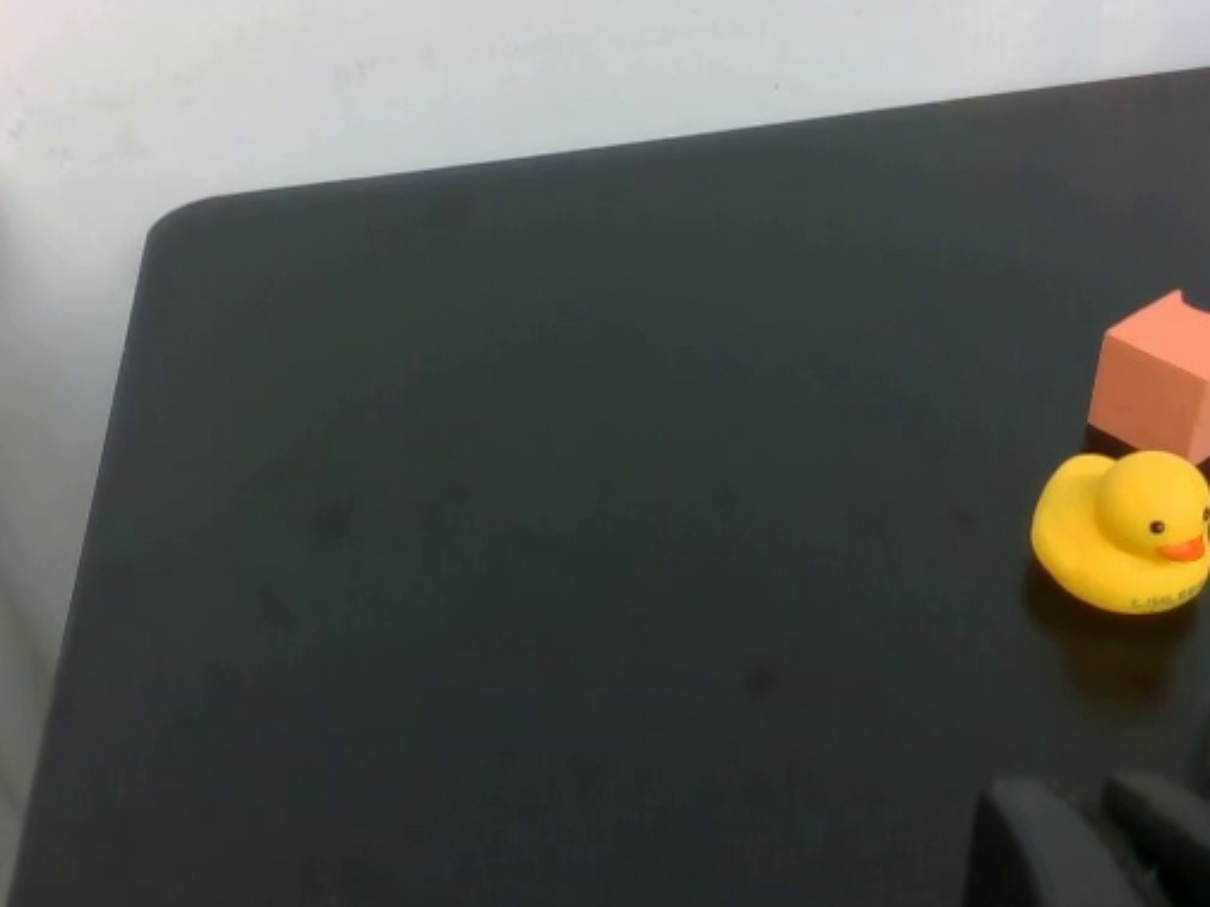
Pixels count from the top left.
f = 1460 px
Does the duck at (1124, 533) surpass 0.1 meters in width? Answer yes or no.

No.

